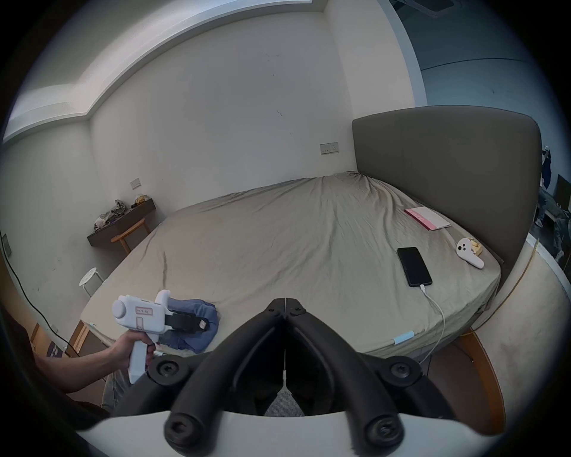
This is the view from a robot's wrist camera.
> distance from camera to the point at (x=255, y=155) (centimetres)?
The depth is 144.2 cm.
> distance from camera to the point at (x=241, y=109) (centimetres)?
The depth is 123.3 cm.
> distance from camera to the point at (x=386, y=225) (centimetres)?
The depth is 62.8 cm.
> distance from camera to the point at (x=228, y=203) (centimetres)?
The depth is 133.3 cm.
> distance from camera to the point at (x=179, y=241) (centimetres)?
The depth is 90.1 cm.
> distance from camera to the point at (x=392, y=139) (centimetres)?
The depth is 80.1 cm.
